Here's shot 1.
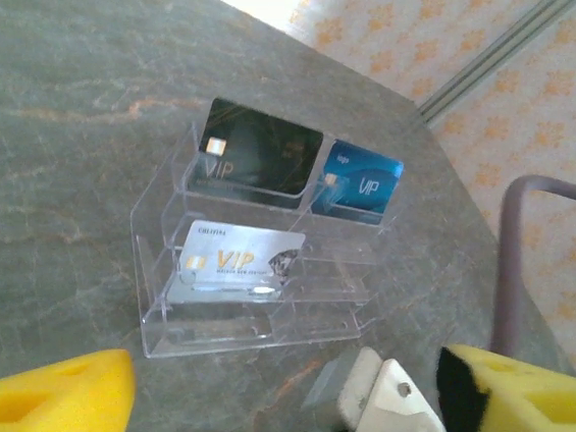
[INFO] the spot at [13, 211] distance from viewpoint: 23.3 cm.
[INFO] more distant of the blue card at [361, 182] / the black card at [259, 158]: The blue card.
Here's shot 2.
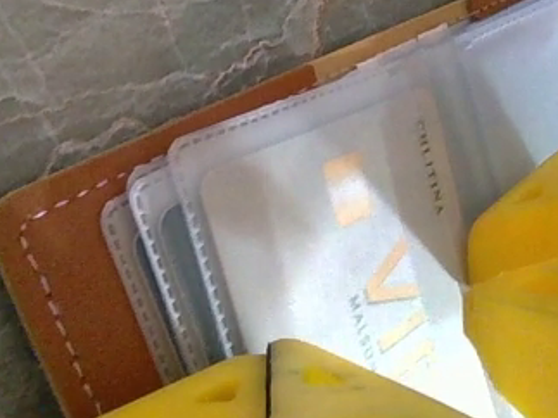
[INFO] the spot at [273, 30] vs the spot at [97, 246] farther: The spot at [273, 30].
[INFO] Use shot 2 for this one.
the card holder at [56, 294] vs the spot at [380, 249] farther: The spot at [380, 249].
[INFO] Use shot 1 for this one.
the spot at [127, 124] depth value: 32.8 cm.
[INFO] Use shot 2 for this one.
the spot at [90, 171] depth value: 9.1 cm.
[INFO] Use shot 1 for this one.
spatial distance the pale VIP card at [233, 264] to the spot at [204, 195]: 4.8 cm.
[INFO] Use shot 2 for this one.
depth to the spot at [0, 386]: 9.0 cm.
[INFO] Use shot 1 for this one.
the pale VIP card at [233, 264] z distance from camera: 25.0 cm.
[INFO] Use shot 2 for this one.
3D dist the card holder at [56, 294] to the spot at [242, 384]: 2.7 cm.
